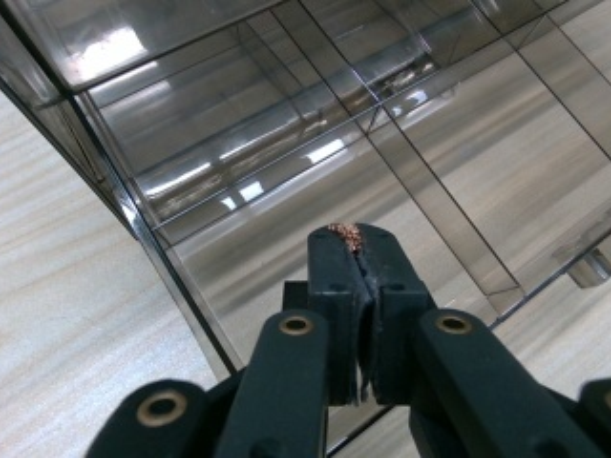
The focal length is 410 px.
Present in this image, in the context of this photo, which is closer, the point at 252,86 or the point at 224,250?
the point at 224,250

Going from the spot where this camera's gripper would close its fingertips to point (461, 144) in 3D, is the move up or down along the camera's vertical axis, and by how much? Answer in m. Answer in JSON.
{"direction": "up", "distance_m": 0.043}

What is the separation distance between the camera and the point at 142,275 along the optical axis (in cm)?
15.6

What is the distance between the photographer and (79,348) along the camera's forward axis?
0.145 metres

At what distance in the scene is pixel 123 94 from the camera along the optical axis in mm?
186

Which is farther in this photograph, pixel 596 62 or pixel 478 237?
pixel 596 62

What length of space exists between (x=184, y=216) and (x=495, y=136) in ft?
0.442

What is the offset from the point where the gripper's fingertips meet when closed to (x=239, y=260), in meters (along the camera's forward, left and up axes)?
(0.043, 0.037, -0.005)

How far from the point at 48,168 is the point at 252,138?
3.41 inches

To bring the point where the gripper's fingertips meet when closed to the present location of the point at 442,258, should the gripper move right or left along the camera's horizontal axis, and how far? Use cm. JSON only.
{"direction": "right", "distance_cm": 3.9}

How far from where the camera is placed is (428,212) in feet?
0.532

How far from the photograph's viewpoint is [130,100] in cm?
18.5

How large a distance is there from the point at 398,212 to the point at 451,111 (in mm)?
57

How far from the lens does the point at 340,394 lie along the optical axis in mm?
80

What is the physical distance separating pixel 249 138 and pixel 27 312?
106 mm

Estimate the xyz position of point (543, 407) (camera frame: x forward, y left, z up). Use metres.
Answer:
(0.051, -0.030, -0.022)

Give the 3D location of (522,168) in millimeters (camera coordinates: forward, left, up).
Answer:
(170, -90, 25)

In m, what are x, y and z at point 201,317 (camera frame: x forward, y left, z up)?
(0.148, 0.037, -0.032)

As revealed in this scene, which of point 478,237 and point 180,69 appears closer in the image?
point 478,237

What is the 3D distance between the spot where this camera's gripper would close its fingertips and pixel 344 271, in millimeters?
27

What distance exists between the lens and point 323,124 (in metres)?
0.179

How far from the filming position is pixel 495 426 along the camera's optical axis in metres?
0.048

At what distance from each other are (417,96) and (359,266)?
12.2 cm

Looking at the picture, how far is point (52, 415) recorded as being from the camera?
0.137m

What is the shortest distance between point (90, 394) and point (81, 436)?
0.50 inches
